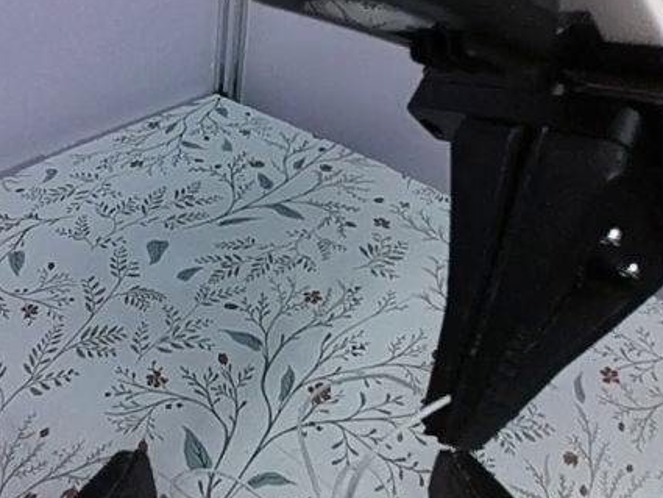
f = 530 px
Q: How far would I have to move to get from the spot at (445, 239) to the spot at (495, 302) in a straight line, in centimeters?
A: 39 cm
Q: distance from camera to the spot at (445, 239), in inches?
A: 20 in
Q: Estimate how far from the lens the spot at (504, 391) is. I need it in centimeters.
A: 12 cm
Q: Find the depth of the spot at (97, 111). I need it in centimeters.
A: 57 cm
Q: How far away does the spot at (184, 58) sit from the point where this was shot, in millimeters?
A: 649 mm
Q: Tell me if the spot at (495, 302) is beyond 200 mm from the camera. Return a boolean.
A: false
